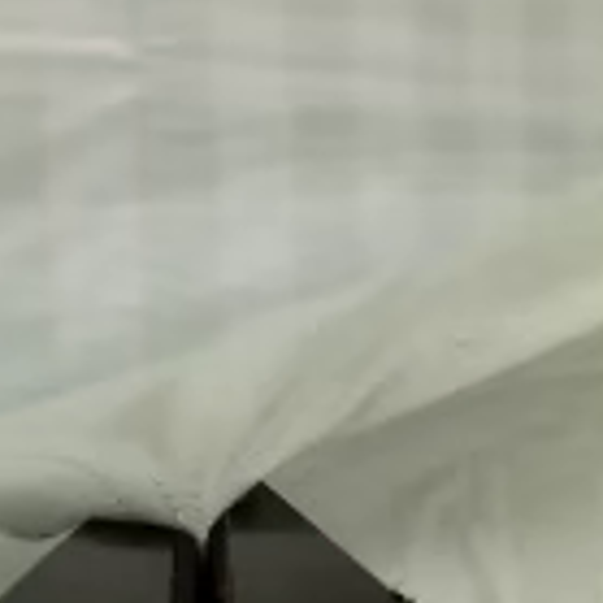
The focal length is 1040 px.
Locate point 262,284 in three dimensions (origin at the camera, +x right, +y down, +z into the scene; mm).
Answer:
(-17, -7, 448)

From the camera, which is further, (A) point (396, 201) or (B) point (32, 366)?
(A) point (396, 201)

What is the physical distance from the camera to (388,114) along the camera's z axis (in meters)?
0.496

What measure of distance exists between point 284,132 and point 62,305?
0.130 metres

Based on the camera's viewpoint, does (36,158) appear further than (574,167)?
No

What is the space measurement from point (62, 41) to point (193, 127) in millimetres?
64

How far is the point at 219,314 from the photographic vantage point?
43.4 centimetres

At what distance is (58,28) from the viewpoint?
391 millimetres

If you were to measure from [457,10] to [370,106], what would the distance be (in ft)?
0.257

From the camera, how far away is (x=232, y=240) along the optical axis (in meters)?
0.438

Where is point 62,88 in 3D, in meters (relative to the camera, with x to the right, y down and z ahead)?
(-0.090, -0.081, 0.391)

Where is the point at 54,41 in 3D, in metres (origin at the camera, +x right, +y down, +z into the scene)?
(-0.093, -0.098, 0.390)

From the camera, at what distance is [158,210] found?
416mm

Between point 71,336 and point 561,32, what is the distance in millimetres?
331

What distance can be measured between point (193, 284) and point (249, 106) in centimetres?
8.1

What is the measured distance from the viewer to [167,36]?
42.1 cm

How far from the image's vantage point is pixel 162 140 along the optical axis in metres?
0.418

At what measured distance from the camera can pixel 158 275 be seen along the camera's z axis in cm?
41.5

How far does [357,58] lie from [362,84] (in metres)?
0.012

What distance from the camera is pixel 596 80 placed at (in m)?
0.593
